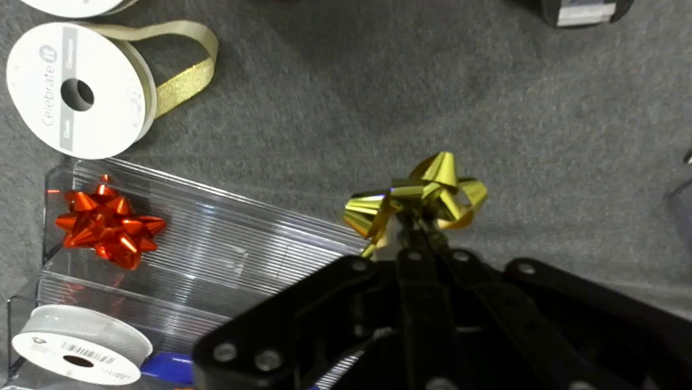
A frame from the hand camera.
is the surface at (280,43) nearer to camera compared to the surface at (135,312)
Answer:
yes
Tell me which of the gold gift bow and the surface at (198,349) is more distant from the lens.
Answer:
the gold gift bow
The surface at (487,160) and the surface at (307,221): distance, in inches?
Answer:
5.5 inches
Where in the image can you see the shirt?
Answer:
not in this picture
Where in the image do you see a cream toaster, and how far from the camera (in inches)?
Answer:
not in view
